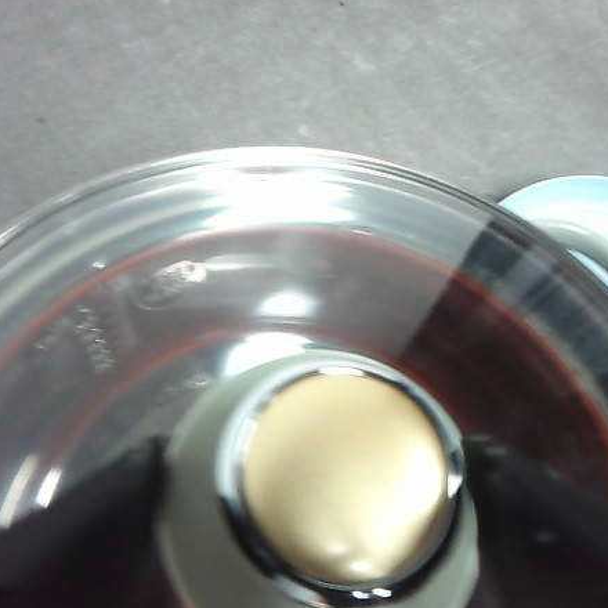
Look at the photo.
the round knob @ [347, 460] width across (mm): 38
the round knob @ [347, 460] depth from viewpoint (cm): 11.3
